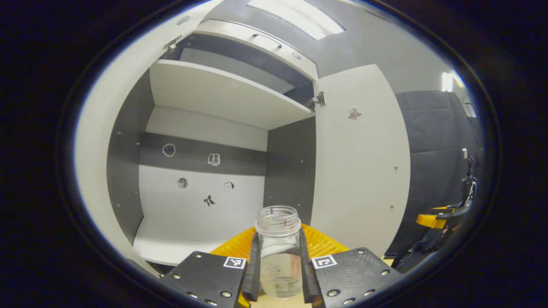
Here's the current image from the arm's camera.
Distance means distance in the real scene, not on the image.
How distant is the spot at <202, 229> from the spot at <214, 139>? Tell me briefly.
~15.7 inches
Estimate how far the spot at <260, 62> lies from the spot at <203, 99> in the physical scene. Tell me briefly.
9.5 inches
distance the spot at <255, 90> and the spot at <373, 123>
Tell me briefly.
About 13.0 inches.
Which is closer: the spot at <268, 127>, the spot at <203, 99>? Tell me briefly.
Looks like the spot at <203, 99>.
